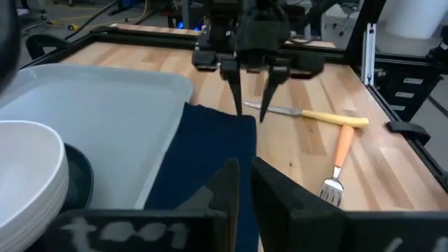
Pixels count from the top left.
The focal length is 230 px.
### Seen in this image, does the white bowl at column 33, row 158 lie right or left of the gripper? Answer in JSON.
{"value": "left"}

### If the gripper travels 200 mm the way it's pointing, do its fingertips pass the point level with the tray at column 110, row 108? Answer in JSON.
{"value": false}

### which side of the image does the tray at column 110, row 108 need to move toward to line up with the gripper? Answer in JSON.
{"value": "right"}

